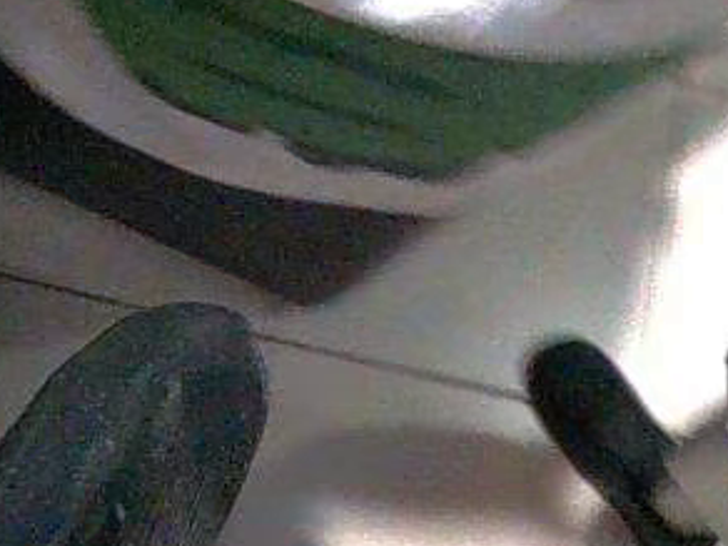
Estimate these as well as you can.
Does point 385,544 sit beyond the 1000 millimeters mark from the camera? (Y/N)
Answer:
N.
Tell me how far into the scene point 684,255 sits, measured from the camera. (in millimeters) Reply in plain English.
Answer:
The distance between the lens and point 684,255 is 792 millimeters.
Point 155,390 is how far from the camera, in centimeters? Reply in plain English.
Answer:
Point 155,390 sits 7.9 centimeters from the camera.
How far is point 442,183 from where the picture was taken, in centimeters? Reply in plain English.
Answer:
Relative to the camera, point 442,183 sits at a depth of 35.3 centimeters.
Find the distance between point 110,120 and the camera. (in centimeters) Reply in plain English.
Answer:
The distance between the lens and point 110,120 is 35.5 centimeters.
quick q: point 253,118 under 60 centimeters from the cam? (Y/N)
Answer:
Y.
